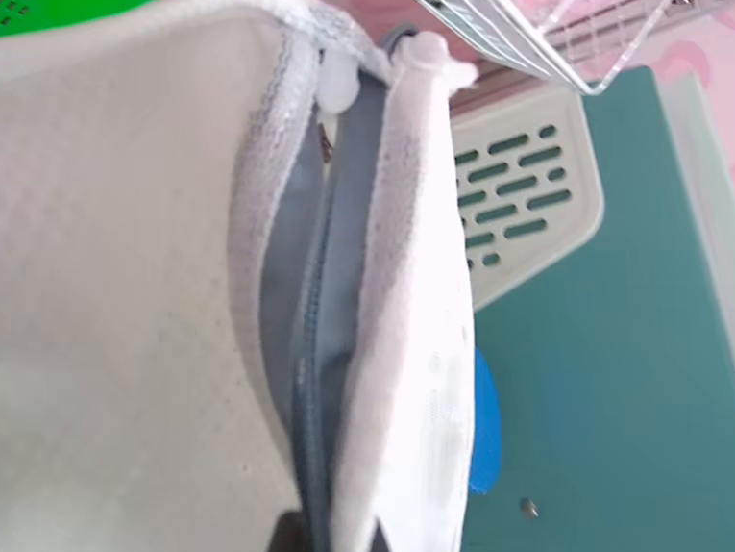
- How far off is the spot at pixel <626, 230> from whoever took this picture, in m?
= 0.346
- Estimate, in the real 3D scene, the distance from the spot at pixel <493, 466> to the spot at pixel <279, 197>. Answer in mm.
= 265
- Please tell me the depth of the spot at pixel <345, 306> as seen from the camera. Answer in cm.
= 9.4
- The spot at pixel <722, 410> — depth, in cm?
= 31.6
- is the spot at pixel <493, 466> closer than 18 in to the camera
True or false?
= True.
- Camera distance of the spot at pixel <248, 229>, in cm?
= 9.8
